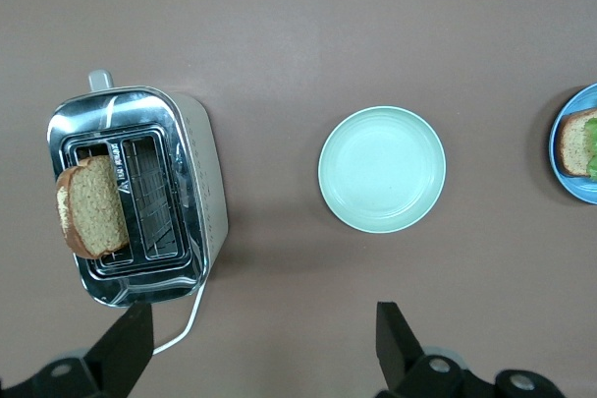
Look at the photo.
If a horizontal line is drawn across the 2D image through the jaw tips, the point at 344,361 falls below it.
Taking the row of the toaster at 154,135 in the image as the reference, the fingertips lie below it.
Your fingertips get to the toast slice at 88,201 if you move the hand 20.2 cm to the left, 0.4 cm up and 23.5 cm forward.
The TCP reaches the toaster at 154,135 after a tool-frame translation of 13.7 cm to the left, 7.4 cm up and 25.7 cm forward.
